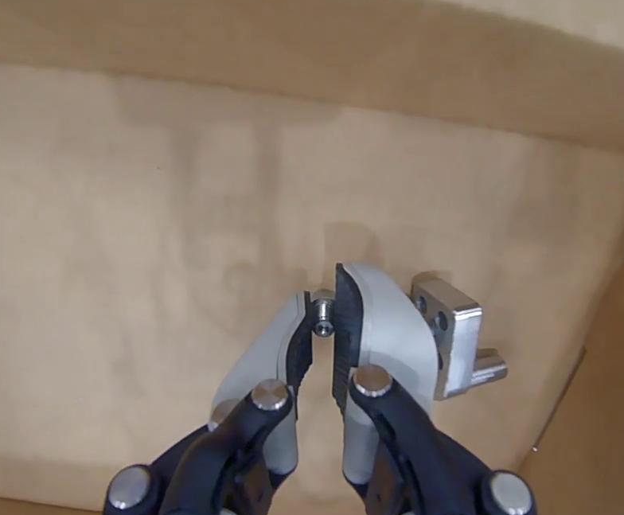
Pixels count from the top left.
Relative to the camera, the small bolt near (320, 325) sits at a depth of 0.125 meters.
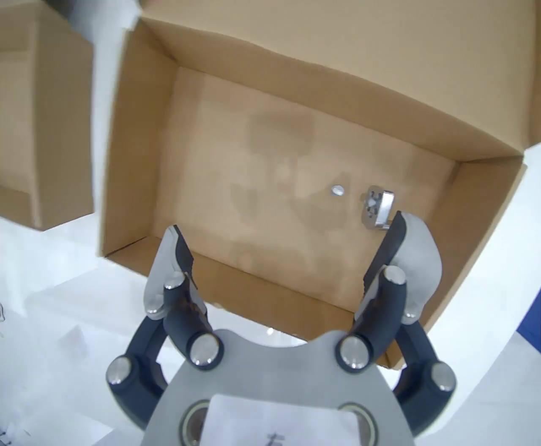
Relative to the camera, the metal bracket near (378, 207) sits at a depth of 0.197 meters.
